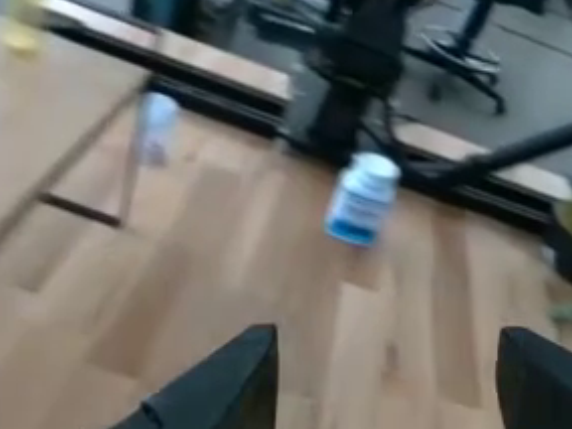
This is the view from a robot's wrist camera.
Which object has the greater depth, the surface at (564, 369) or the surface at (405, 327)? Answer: surface at (405, 327)
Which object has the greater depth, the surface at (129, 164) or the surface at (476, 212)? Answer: surface at (476, 212)
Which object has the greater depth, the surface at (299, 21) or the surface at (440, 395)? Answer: surface at (299, 21)
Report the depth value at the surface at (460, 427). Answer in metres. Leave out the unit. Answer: 0.495
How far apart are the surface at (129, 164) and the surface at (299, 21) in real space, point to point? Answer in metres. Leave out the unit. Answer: 2.228
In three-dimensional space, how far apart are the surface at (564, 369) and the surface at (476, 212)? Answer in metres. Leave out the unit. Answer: 0.709
